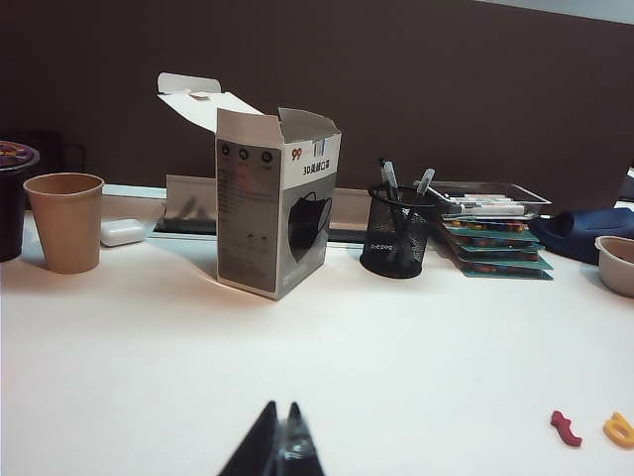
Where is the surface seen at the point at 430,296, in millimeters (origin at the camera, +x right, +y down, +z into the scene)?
(124, 67, 532)

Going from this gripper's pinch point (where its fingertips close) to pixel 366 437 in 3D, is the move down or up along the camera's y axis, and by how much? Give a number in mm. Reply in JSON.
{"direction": "down", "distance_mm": 105}

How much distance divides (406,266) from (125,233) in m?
0.356

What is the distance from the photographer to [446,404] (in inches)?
14.43

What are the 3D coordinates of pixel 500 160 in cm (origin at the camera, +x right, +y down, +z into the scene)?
(29.3, -13.2, 75.5)

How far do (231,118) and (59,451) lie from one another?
11.67 inches

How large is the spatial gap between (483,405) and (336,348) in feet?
0.438

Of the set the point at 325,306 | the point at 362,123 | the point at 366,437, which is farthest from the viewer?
the point at 362,123

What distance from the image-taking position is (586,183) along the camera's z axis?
79.4cm

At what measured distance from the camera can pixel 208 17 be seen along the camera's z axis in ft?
2.062

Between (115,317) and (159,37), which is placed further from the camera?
(159,37)

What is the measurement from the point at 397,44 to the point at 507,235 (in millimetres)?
320

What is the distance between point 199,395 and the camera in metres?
0.346

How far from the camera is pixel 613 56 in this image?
704 millimetres

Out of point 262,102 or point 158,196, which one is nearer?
point 262,102

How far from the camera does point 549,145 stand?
754 mm

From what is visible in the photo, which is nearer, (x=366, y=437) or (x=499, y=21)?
(x=366, y=437)

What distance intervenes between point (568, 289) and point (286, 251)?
38.1 cm

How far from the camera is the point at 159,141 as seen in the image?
0.693 metres

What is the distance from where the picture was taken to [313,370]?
1.267 ft

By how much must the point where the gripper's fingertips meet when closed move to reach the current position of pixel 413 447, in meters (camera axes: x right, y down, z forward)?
(0.072, 0.110, 0.226)

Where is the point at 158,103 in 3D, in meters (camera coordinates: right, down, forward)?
(-0.248, -0.201, 0.670)

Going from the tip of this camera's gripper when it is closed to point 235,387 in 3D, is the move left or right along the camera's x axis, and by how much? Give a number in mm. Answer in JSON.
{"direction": "left", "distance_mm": 62}

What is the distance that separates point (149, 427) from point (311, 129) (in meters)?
0.349

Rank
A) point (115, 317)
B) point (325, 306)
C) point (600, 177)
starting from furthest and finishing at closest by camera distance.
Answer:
point (600, 177) > point (325, 306) > point (115, 317)

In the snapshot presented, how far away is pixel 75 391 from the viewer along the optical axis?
13.24 inches

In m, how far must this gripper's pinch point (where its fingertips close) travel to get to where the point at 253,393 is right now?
0.276
